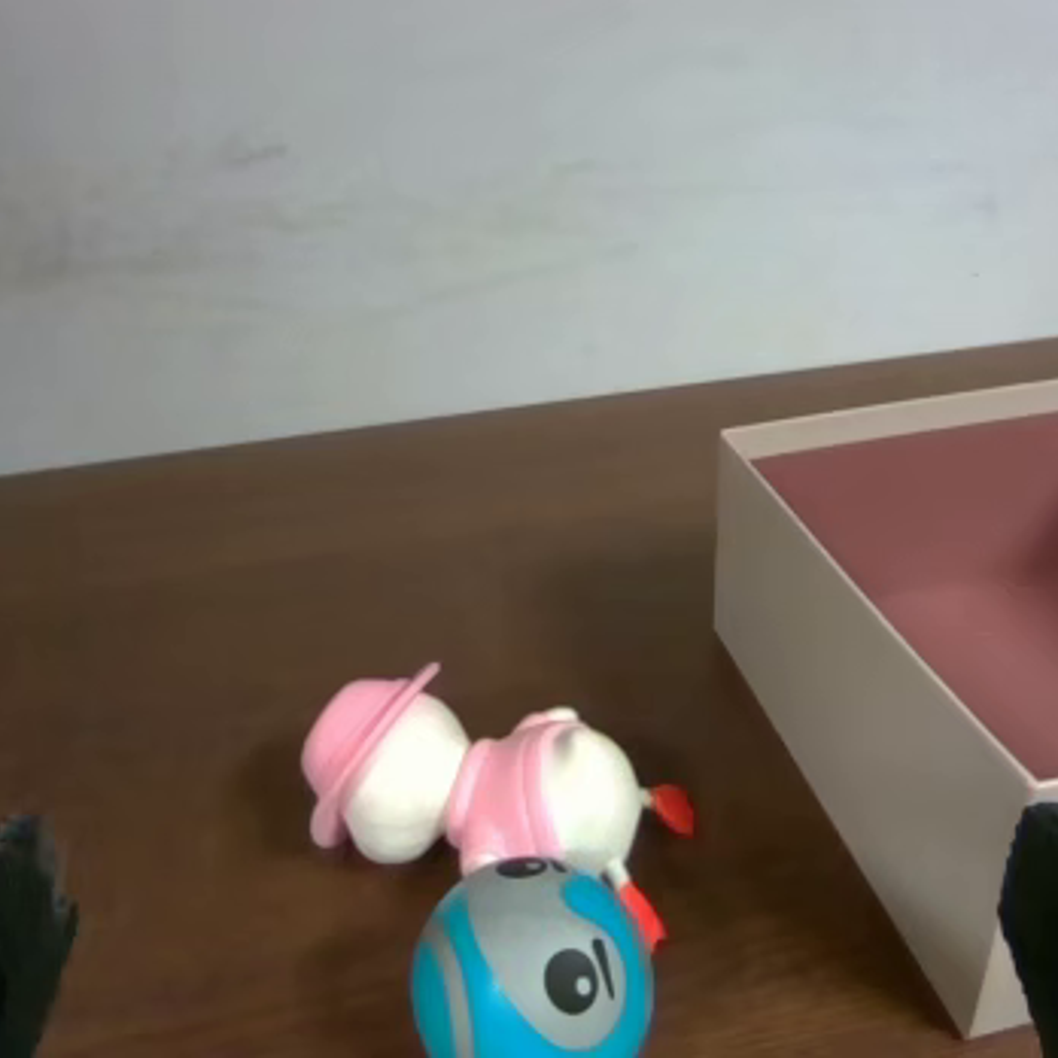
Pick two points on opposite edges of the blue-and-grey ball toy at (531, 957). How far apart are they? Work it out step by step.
Physical size ≈ 5.5 cm
Opposite edges: (414, 957), (646, 957)
Size in pixels = 646 − 414 = 232 px
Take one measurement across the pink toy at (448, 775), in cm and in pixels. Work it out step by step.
Physical size ≈ 10.2 cm
Opposite edges: (311, 735), (634, 830)
Size in pixels = √((634 − 311)² + (830 − 735)²) = 337 px
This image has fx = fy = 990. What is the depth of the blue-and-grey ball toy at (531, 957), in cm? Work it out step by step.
Distance from the camera = focal length × physical size / size in pixels = 990 × 5.5 / 232 = 23.5 cm
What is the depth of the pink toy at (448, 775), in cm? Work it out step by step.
Distance from the camera = focal length × physical size / size in pixels = 990 × 10.2 / 337 = 30.0 cm
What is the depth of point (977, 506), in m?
0.412
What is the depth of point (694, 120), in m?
0.580
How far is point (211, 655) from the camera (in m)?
0.425
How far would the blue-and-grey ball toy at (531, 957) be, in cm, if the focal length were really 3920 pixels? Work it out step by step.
Distance from the camera = focal length × physical size / size in pixels = 3920 × 5.5 / 232 = 92.9 cm
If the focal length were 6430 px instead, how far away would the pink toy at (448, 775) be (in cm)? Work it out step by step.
Distance from the camera = focal length × physical size / size in pixels = 6430 × 10.2 / 337 = 194.6 cm
